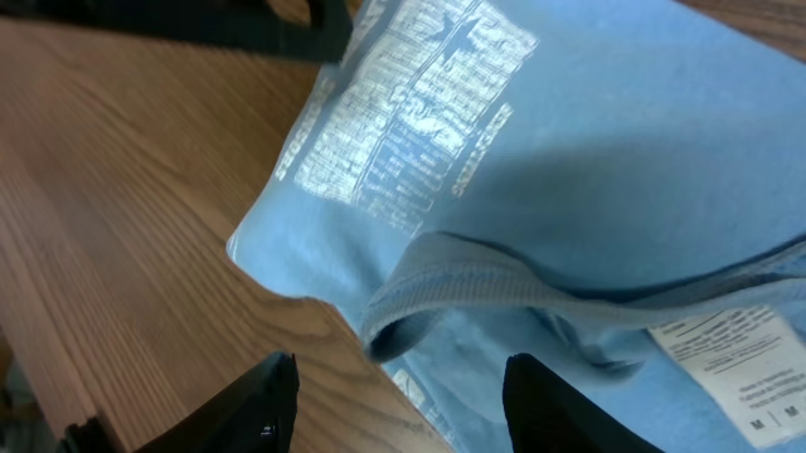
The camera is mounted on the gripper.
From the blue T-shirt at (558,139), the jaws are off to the left as seen in the photo.
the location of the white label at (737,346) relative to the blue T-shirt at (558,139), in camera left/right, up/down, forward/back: 0.046 m right, 0.060 m down and 0.012 m back
